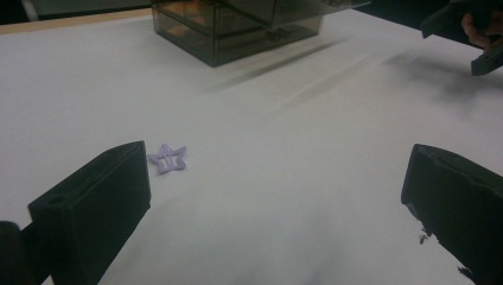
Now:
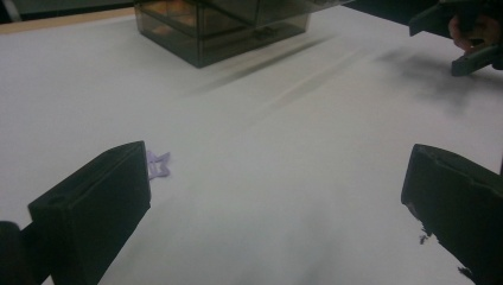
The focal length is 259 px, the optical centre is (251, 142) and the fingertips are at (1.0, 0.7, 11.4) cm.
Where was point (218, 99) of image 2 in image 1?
[232, 97]
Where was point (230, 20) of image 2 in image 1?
[247, 20]
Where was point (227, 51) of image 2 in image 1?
[241, 51]
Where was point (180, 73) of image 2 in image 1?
[194, 71]
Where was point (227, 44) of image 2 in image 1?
[241, 44]
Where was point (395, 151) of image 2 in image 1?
[402, 151]
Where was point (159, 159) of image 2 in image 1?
[176, 152]
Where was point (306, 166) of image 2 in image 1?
[315, 166]
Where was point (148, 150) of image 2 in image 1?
[165, 144]
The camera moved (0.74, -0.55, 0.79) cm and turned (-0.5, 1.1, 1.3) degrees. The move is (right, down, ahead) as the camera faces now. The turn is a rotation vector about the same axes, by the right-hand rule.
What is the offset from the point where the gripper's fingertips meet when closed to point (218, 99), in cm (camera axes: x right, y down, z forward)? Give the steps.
Match in image 1: (232, 97)
Lens distortion: small
Corrected for the turn = (232, 97) rotated by (0.5, -1.1, -1.3) degrees = (226, 95)
Shift in x = 226 - 218 = 8 px, too small to triangulate
Depth ≈ 26.2 cm
Right of the camera = (x - centre x) * depth / focal length = (218 - 251) * 26.2 / 259 = -3.3 cm
Down from the camera = (y - centre y) * depth / focal length = (99 - 142) * 26.2 / 259 = -4.3 cm
Offset = (right, down, depth) - fingertips = (-3.3, -4.3, 26.2) - (1.0, 0.7, 11.4) = (-4.3, -5.0, 14.8) cm
Between the fingers? no
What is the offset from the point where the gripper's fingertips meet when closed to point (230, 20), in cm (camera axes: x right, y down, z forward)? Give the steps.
Match in image 1: (247, 20)
Lens distortion: small
Corrected for the turn = (247, 20) rotated by (0.5, -1.1, -1.3) degrees = (239, 17)
Shift in x = 239 - 230 = 9 px, too small to triangulate
Depth ≈ 30.1 cm
Right of the camera = (x - centre x) * depth / focal length = (230 - 251) * 30.1 / 259 = -2.4 cm
Down from the camera = (y - centre y) * depth / focal length = (20 - 142) * 30.1 / 259 = -14.2 cm
Offset = (right, down, depth) - fingertips = (-2.4, -14.2, 30.1) - (1.0, 0.7, 11.4) = (-3.4, -14.9, 18.7) cm
Between the fingers? no
